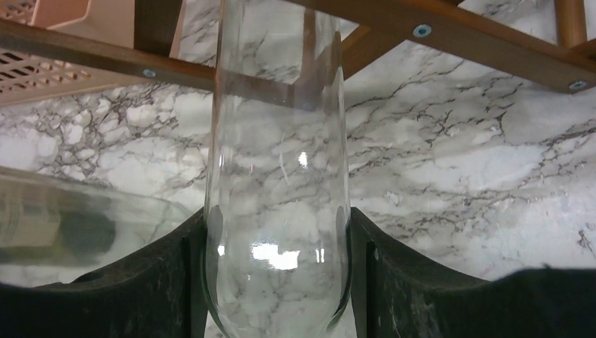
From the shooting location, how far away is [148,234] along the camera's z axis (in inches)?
10.89

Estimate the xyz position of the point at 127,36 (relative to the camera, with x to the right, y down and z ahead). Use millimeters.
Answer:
(-134, -104, 256)

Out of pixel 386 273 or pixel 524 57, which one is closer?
pixel 386 273

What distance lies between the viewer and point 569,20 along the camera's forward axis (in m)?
0.182

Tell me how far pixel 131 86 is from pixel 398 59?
0.253 m

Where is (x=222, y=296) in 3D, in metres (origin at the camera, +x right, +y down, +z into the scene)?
(-0.025, 0.043, 0.110)

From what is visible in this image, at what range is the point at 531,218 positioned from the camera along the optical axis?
0.182 meters

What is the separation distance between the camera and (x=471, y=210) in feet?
0.637

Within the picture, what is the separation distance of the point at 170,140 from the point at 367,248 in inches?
9.45

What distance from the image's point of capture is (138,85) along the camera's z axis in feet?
1.053

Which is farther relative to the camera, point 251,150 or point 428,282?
point 251,150

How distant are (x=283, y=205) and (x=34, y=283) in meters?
0.339

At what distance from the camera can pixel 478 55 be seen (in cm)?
15.7

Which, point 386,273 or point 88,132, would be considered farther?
point 88,132

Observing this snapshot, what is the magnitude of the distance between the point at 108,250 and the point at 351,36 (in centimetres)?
26.8

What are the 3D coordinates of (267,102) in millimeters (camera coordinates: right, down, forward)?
(-11, -25, 124)

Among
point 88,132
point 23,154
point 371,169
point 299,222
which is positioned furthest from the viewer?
point 23,154

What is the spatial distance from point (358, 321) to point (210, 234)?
6.0cm

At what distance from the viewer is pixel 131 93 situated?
0.322m

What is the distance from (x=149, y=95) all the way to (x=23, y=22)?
0.197 m

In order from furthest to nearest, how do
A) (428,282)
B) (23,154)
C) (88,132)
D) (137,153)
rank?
(23,154), (88,132), (137,153), (428,282)

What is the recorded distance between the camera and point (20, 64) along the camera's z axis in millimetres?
301

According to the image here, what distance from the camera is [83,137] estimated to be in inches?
13.15
